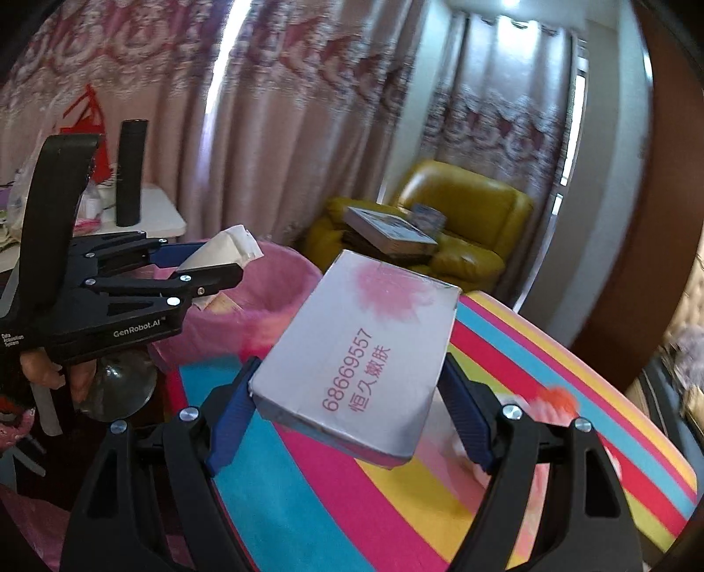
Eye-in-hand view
Where in the image do you see a white side table, and how far from the camera (in centimetres)?
(154, 220), 48cm
What distance separates the spot at pixel (488, 124) from the camera? A rough figure will do.
145cm
Where in the image can you see the bin?
(273, 291)
Distance from camera to the packet located at (229, 249): does it exceed 8.5cm? (Y/N)
Y
Distance of the spot at pixel (284, 284) relative to the spot at pixel (496, 419)? A rough figure will do.
41cm
